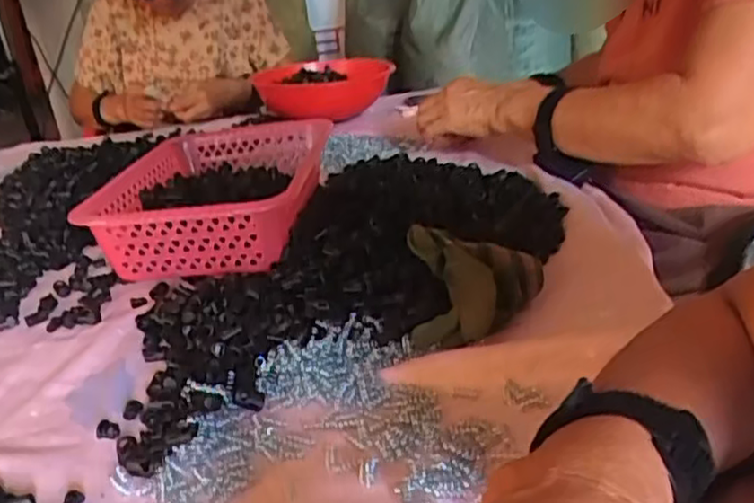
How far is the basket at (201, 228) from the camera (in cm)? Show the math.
Edges: (67, 218), (316, 187)
True span: about 27.6 cm
Span in pixels = sqrt((316 - 67)^2 + (218 - 187)^2) = 251 px
Focal length: about 680 px
Distance = focal length * true span / span in pixels = 680 * 27.6 / 251 = 74.8 cm
